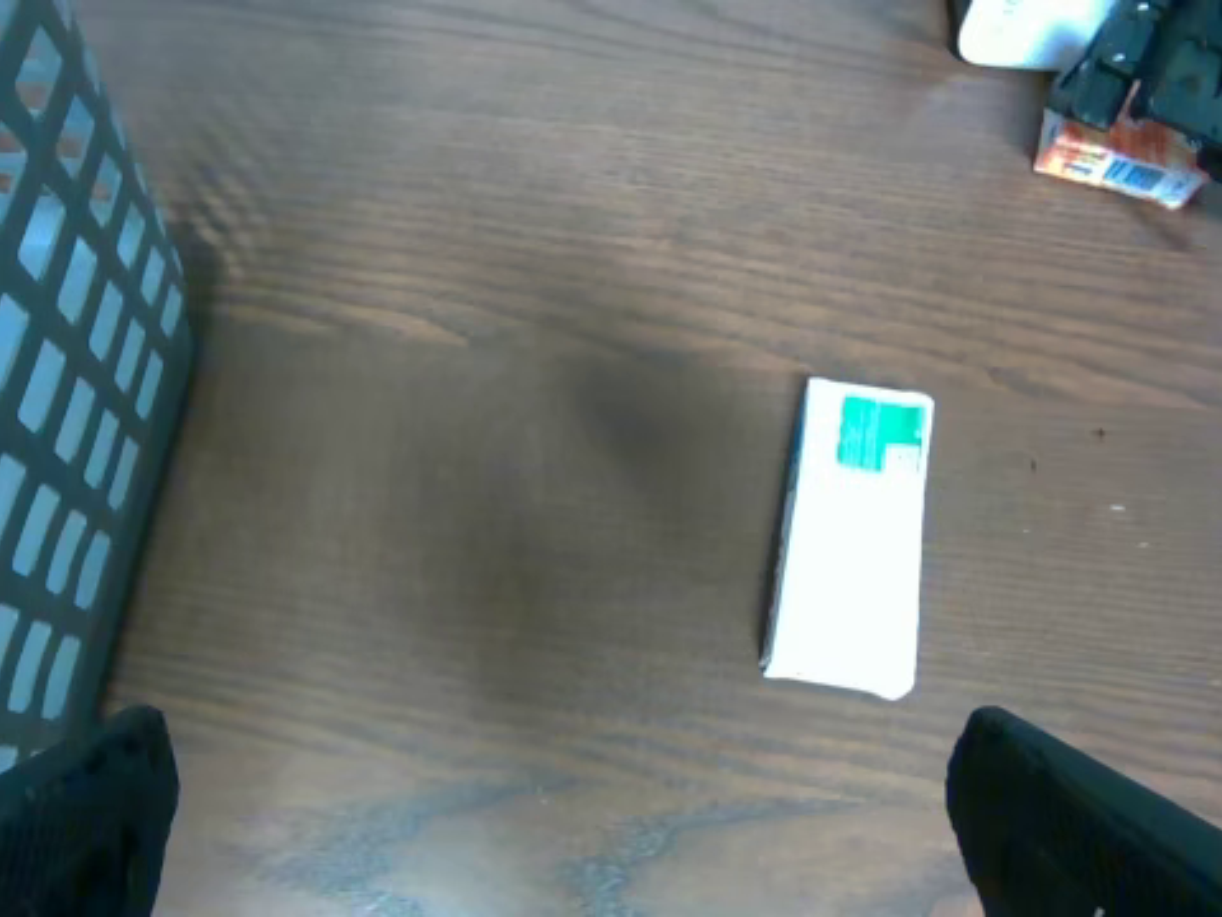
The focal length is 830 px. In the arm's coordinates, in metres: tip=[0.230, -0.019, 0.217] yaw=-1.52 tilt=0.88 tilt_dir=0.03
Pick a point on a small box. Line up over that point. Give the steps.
Small box: at (1134, 156)
Spot straight below the gripper: (533, 808)
Offset right in the picture ≈ 0.284 m
Offset up in the picture ≈ 0.293 m
Picture right, in the arm's axes = (cos(yaw), sin(yaw)) = (cos(-1.52), sin(-1.52)) = (0.051, -0.999)
Picture up, in the arm's axes = (-sin(yaw), cos(yaw)) = (0.999, 0.051)
Move = offset right × picture right + offset up × picture up = 0.284 × (0.051, -0.999) + 0.293 × (0.999, 0.051) = (0.307, -0.269) m
Goal = tip + move = (0.230, -0.019) + (0.307, -0.269) = (0.537, -0.288) m
Length of the move = √(0.307² + (-0.269)²) = 0.408 m
Lined up before the move (within 0.02 m)? 0.408 ≥ 0.02, so no
